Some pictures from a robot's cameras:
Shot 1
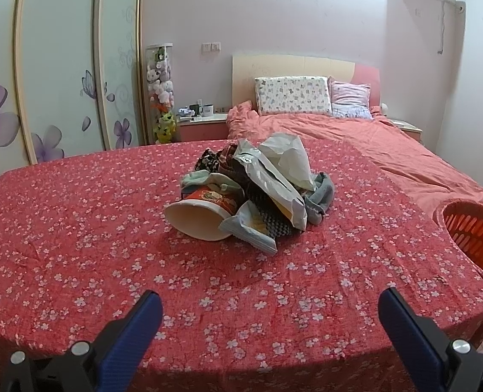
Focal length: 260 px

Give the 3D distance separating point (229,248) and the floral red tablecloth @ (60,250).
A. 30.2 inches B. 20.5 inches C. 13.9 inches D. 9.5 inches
D.
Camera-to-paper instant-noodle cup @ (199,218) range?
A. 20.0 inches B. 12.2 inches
B.
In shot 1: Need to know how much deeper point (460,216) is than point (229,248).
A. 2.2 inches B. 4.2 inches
B.
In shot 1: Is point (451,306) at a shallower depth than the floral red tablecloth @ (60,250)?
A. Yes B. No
A.
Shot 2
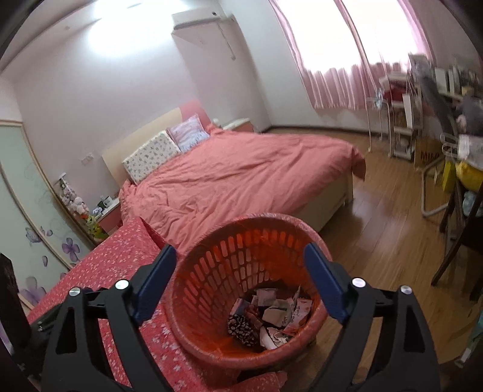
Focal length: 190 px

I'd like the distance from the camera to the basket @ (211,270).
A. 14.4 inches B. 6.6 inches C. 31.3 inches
A.
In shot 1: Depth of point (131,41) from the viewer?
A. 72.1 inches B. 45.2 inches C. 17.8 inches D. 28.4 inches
A.
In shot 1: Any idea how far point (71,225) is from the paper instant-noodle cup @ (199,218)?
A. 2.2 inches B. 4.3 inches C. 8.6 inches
C.
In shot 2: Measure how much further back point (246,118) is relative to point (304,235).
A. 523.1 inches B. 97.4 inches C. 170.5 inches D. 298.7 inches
B.
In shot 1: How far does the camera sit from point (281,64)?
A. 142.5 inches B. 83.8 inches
B.
